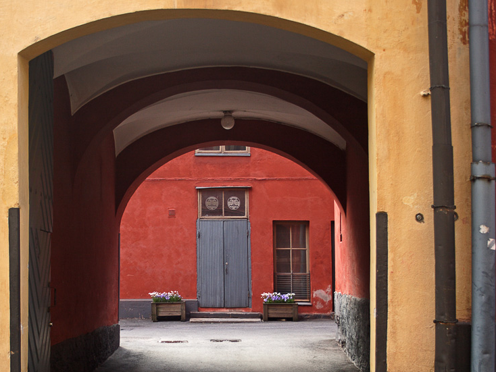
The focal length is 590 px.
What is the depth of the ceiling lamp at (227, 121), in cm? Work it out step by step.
Endpoints: (227, 110), (227, 129)
Real size ≈ 29.5 cm
Size in the image = 129 - 110 = 19 px
Distance = focal length * real size / size in the image = 590 * 29.5 / 19 = 916.1 cm
